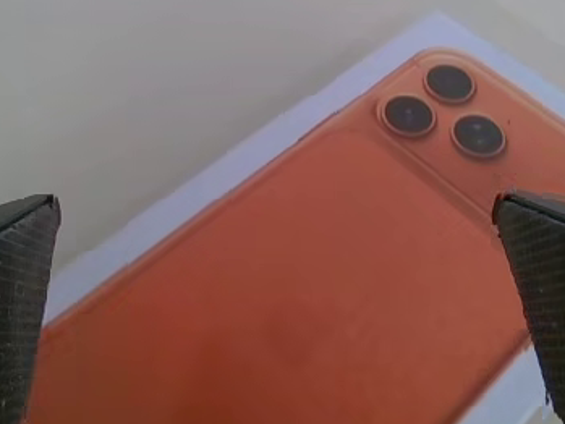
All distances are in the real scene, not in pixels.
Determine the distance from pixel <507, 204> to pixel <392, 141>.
about 10 cm
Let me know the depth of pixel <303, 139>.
about 21 cm
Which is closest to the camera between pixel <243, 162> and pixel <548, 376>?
pixel <548, 376>
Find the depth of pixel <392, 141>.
about 21 cm
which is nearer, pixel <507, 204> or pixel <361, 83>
pixel <507, 204>
